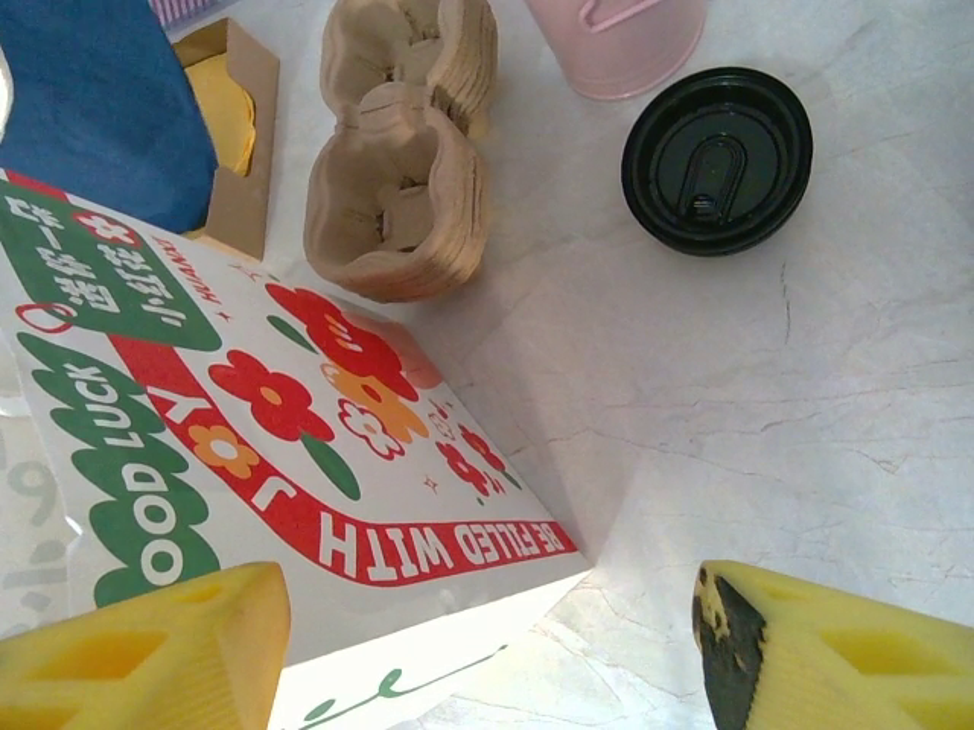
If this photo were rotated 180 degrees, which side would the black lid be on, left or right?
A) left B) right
A
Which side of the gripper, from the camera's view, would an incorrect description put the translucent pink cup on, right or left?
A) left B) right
A
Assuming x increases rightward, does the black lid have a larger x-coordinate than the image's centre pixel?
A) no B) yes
B
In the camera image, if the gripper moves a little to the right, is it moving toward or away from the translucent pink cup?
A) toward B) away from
A
